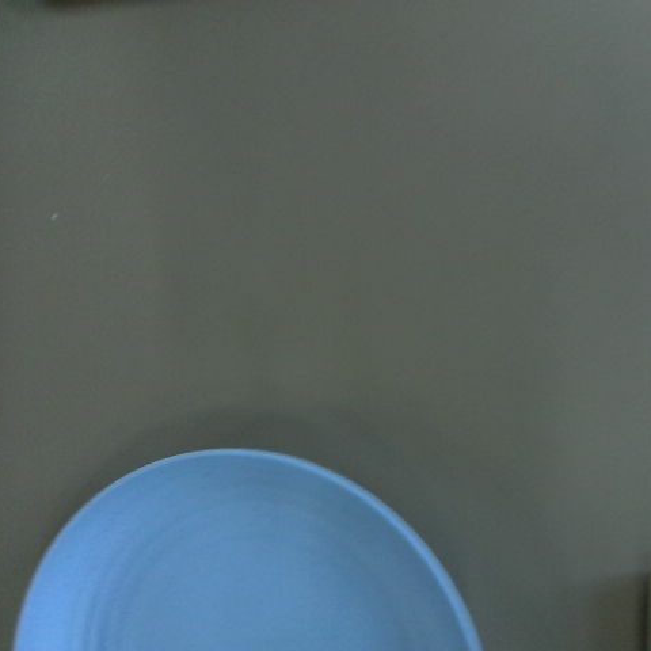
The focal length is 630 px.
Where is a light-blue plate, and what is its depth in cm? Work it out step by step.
Position in the image: (212, 549)
Edges: (49, 549), (429, 549)
Apparent size = 429 − 49 = 380 px
Physical size ≈ 19.0 cm
Distance from the camera = focal length × physical size ÷ apparent size = 630 × 19.0 ÷ 380 = 31.5 cm
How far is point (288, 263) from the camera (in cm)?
31.2
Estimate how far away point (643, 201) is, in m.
0.28
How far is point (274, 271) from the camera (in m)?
0.31
